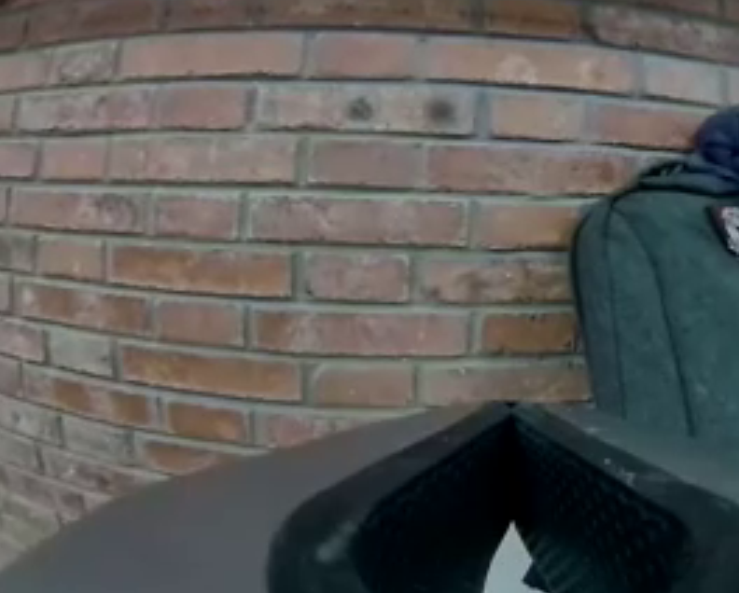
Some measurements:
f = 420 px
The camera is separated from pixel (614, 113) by 36.3 centimetres.
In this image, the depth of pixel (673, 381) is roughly 22.9 centimetres.
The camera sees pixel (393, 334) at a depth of 45.2 centimetres.
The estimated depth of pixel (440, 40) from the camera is 37.7 centimetres.
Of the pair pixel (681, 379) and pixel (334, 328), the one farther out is pixel (334, 328).
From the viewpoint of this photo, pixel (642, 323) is 25.7 centimetres away.
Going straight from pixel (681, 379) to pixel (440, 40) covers 38.3 centimetres.
